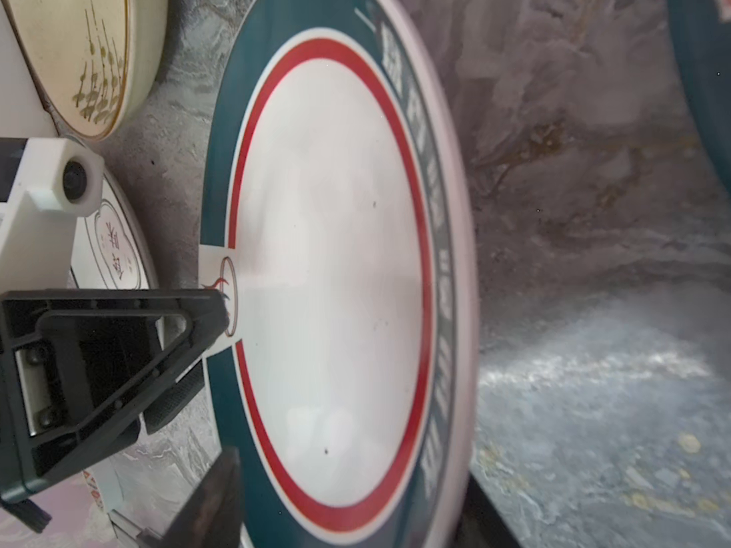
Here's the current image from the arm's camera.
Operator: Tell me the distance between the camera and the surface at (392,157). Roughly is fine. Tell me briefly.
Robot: Looks like 117 millimetres.
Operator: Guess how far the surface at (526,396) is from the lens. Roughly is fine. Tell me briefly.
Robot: Maybe 144 millimetres.
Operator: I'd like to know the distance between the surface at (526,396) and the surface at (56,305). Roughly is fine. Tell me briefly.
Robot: The distance is about 174 millimetres.
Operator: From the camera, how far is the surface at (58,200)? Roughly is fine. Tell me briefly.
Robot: Roughly 193 millimetres from the viewpoint.
